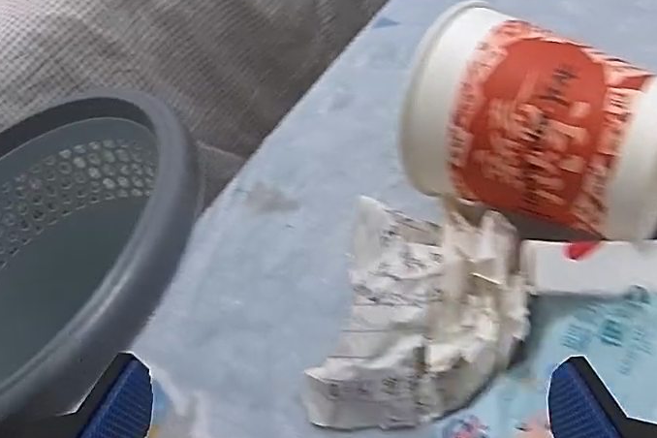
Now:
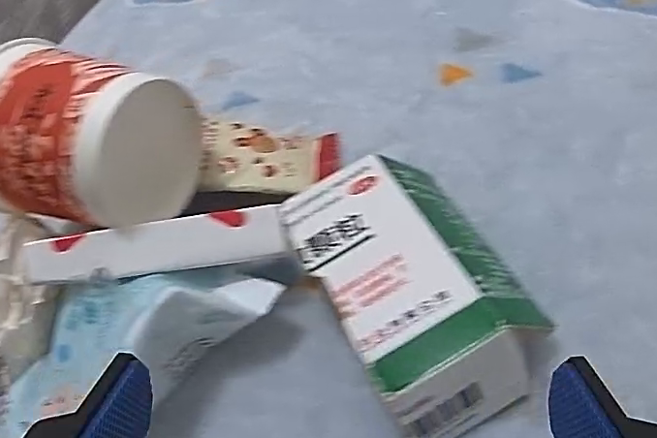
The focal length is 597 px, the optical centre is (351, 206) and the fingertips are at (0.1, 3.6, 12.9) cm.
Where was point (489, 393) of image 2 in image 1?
out of view
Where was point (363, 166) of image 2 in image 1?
out of view
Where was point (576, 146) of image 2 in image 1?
out of view
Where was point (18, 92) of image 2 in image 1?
[521, 66]
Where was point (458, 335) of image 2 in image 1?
out of view
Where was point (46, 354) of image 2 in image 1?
[514, 370]
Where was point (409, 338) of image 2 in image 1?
out of view
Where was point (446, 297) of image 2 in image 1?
out of view
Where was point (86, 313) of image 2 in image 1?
[605, 332]
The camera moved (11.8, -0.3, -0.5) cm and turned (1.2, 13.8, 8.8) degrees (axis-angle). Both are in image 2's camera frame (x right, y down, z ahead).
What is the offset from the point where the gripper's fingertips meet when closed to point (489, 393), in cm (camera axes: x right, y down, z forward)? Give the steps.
Match in image 1: out of view, so can't triangulate
Estimated depth ≈ 15.5 cm
Right of the camera ≈ 3.8 cm
Down from the camera ≈ 5.2 cm
Offset = (right, down, depth) - fingertips = (3.8, 5.2, 15.5) - (0.1, 3.6, 12.9) = (3.7, 1.6, 2.6) cm
Between the fingers? no
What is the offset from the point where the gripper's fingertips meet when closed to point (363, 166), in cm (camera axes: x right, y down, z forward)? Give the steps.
Match in image 1: out of view, so can't triangulate
Estimated depth ≈ 19.4 cm
Right of the camera = (x - centre x) * depth / focal length = (363 - 351) * 19.4 / 597 = 0.4 cm
Down from the camera = (y - centre y) * depth / focal length = (166 - 206) * 19.4 / 597 = -1.3 cm
Offset = (right, down, depth) - fingertips = (0.4, -1.3, 19.4) - (0.1, 3.6, 12.9) = (0.3, -4.9, 6.5) cm
Between the fingers? no
